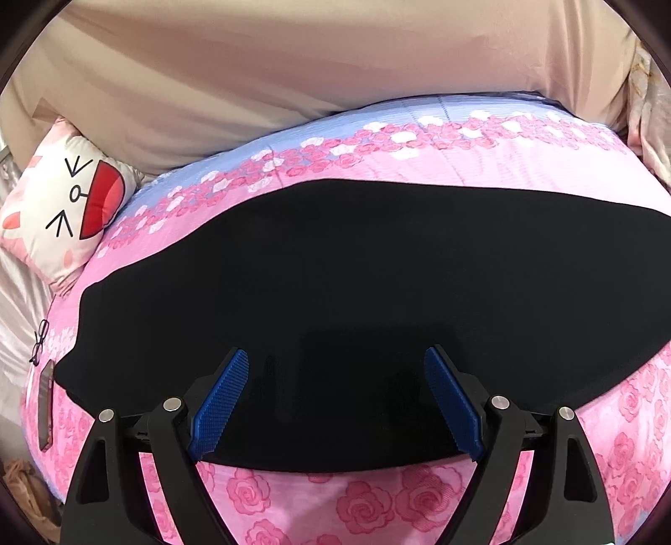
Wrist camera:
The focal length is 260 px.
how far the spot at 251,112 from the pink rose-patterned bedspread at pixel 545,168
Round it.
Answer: About 20 inches.
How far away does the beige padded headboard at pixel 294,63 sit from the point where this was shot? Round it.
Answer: About 12 inches.
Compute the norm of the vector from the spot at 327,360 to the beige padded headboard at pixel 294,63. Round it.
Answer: About 17 inches.
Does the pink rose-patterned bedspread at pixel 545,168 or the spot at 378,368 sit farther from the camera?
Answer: The pink rose-patterned bedspread at pixel 545,168.
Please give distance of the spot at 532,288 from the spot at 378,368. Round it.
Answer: About 5 inches.
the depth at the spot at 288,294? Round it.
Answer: About 8 inches.
